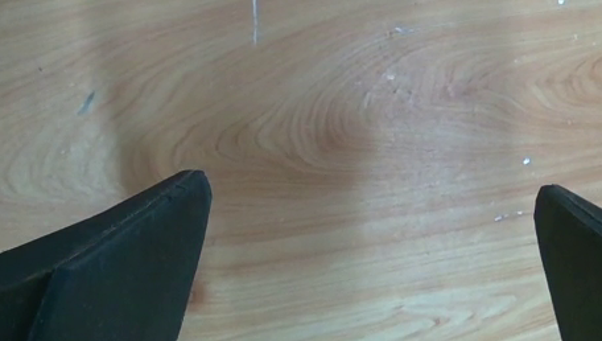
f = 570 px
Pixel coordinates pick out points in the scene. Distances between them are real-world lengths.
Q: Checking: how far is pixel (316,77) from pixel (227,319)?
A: 0.096 m.
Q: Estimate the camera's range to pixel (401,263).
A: 0.228 m.
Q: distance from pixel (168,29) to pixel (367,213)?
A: 0.100 m.
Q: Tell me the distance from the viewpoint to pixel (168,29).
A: 0.201 m.
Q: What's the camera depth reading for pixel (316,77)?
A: 0.210 m.
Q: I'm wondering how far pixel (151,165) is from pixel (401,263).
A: 0.102 m.
